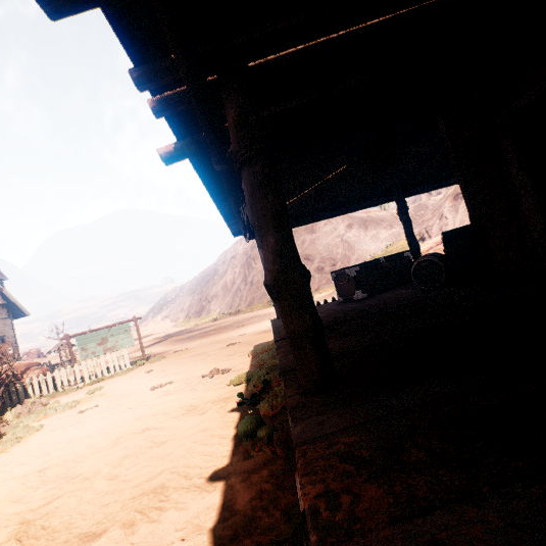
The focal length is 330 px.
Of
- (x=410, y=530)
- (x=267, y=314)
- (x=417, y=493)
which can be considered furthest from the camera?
(x=267, y=314)

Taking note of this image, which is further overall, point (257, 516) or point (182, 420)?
point (182, 420)

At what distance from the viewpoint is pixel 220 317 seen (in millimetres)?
40868

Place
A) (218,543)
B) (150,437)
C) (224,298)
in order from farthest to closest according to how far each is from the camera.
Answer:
(224,298) > (150,437) > (218,543)

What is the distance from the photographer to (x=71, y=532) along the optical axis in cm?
345

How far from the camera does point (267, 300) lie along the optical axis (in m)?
40.4

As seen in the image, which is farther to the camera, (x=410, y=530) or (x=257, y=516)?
(x=257, y=516)

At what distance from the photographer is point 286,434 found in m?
4.01

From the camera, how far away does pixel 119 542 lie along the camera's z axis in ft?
9.89

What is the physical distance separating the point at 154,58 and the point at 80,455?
6.22 metres

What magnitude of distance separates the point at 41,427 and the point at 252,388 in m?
6.17

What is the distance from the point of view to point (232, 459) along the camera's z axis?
3.93 m

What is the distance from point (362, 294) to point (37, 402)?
1143cm

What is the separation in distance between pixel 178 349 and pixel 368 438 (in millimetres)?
17941

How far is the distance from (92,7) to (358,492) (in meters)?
2.61

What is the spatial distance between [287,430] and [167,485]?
1475mm

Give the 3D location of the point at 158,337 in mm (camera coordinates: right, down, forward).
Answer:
(-13236, 7453, 38618)

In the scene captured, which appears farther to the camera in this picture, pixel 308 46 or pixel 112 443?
pixel 112 443

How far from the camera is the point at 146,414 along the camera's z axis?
7.03 meters

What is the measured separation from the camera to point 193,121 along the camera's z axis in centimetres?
333

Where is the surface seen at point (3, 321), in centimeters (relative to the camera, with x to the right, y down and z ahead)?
(-1916, 347, 2393)

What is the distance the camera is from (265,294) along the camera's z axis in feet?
137

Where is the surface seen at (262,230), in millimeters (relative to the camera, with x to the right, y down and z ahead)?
(-76, -332, 2521)
